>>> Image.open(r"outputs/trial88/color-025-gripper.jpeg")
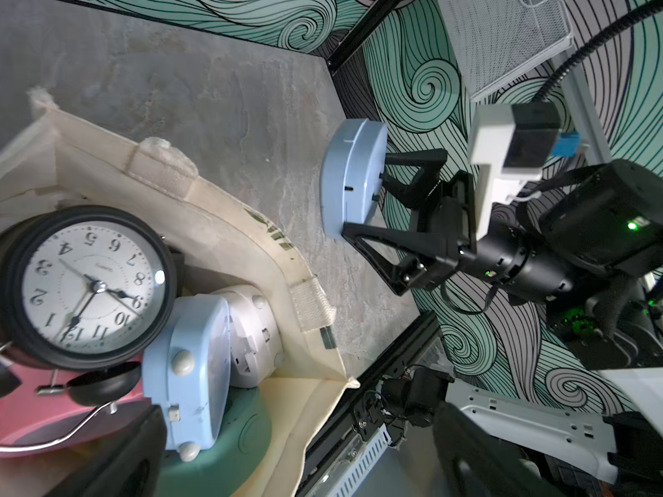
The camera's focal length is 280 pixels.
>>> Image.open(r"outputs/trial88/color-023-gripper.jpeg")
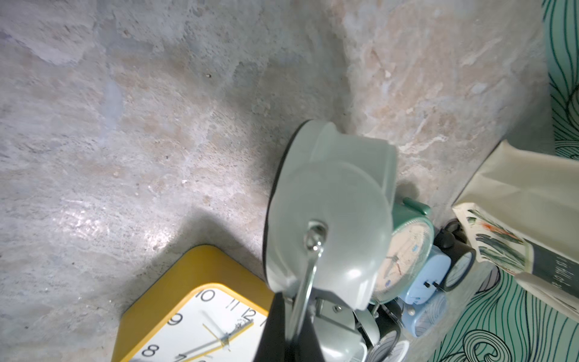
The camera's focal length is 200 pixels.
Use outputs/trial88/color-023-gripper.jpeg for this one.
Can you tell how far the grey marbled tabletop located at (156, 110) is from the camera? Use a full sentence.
Looking through the camera, the grey marbled tabletop located at (156, 110) is about 12.8 cm away.
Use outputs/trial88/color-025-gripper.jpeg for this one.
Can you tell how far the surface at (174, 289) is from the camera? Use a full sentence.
The camera's distance to the surface at (174, 289) comes out to 17.1 cm.
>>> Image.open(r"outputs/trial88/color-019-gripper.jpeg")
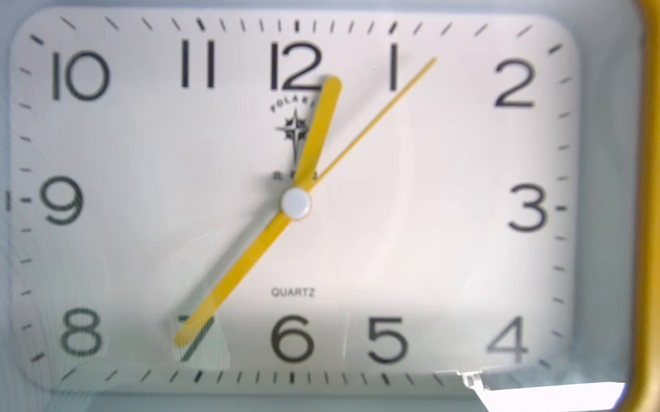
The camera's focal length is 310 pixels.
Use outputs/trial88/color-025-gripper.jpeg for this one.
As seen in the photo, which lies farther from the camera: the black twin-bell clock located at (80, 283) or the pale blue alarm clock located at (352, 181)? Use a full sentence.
Between the pale blue alarm clock located at (352, 181) and the black twin-bell clock located at (80, 283), the one that lies farther from the camera is the pale blue alarm clock.
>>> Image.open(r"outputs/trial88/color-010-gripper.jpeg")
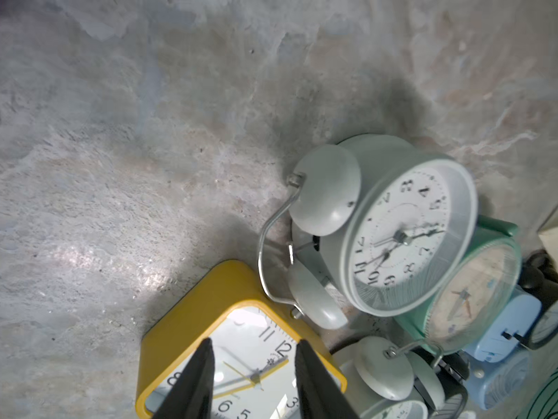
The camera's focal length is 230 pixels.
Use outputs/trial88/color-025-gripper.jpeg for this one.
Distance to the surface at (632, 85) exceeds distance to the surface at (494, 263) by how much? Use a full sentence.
The depth of the surface at (632, 85) exceeds that of the surface at (494, 263) by 25.7 cm.
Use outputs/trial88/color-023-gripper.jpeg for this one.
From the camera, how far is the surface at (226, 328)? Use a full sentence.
The camera sees the surface at (226, 328) at a depth of 17.7 cm.
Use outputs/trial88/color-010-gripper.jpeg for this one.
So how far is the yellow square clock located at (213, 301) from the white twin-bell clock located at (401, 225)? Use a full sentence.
The estimated distance from the white twin-bell clock located at (401, 225) to the yellow square clock located at (213, 301) is 12.6 cm.
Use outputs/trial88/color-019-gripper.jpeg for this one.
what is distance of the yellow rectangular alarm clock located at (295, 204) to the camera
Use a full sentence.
The z-distance from the camera to the yellow rectangular alarm clock located at (295, 204) is 8.4 cm.
